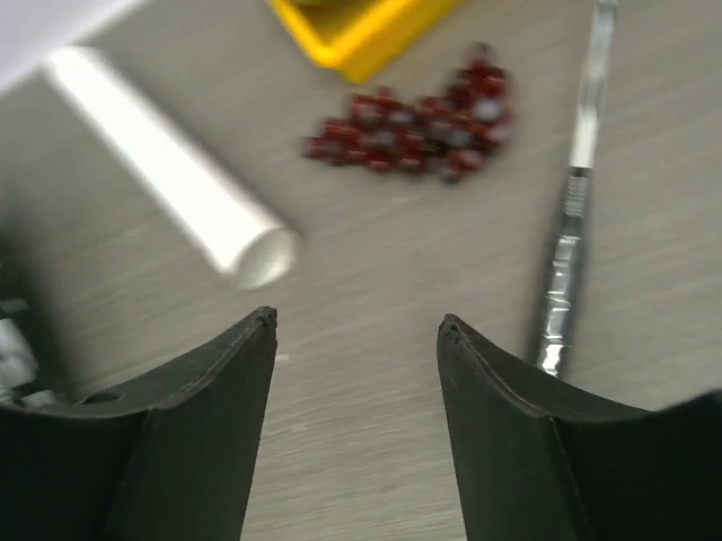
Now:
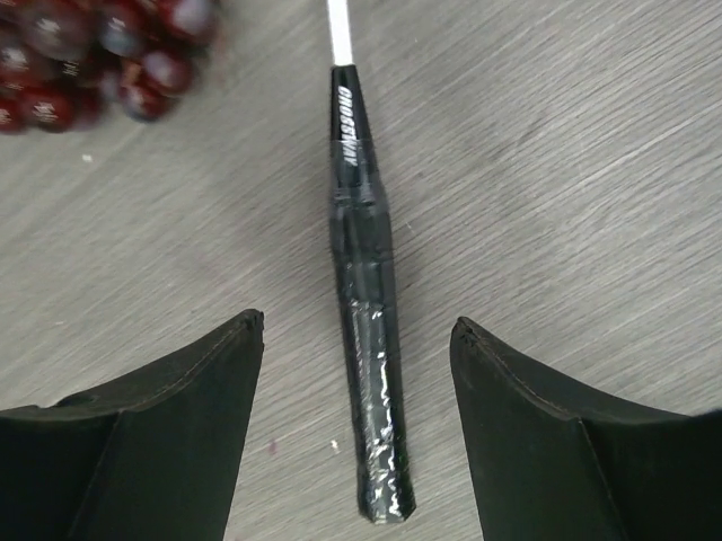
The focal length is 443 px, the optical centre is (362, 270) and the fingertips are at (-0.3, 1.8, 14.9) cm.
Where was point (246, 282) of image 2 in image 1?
[467, 290]
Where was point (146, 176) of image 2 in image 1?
[429, 215]
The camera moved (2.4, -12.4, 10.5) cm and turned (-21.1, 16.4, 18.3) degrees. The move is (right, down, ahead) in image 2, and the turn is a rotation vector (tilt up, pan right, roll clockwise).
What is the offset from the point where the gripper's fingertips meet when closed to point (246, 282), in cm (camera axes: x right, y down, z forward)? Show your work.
In image 1: (467, 290)
Lens distortion: small
Without the rotation = (467, 290) rotated by (21.1, -16.4, -18.3) degrees = (315, 110)
Disparity in y = 110 - 282 = -172 px
Pixels from centre = 110 - 270 = -160 px
Depth = (focal length · move down - pixels from centre · move ahead) / disparity = (443 · (-12.4) - (-160) · 10.5) / (-172) = (-5493.2 - (-1680)) / (-172) = -3813.2 / (-172) = 22.2 cm
Right of the camera = (x - centre x) · depth / focal length = (246 - 362) · 22.2 / 443 = -5.8 cm
Down from the camera = (y - centre y) · depth / focal length = (282 - 270) · 22.2 / 443 = 0.6 cm
From the fingertips = (right, down, depth) - fingertips = (-5.8, 0.6, 22.2) - (-0.3, 1.8, 14.9) = (-5.5, -1.2, 7.3) cm
Between the fingers? no
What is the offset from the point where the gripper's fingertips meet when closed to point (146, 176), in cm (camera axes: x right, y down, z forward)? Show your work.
In image 1: (429, 215)
Lens distortion: small
Without the rotation = (429, 215) rotated by (21.1, -16.4, -18.3) degrees = (250, 34)
Disparity in y = 34 - 176 = -142 px
Pixels from centre = 34 - 270 = -236 px
Depth = (focal length · move down - pixels from centre · move ahead) / disparity = (443 · (-12.4) - (-236) · 10.5) / (-142) = (-5493.2 - (-2478)) / (-142) = -3015.2 / (-142) = 21.2 cm
Right of the camera ≈ -10.5 cm
Down from the camera ≈ -4.5 cm
From the fingertips = (right, down, depth) - fingertips = (-10.5, -4.5, 21.2) - (-0.3, 1.8, 14.9) = (-10.2, -6.3, 6.3) cm
Between the fingers? no
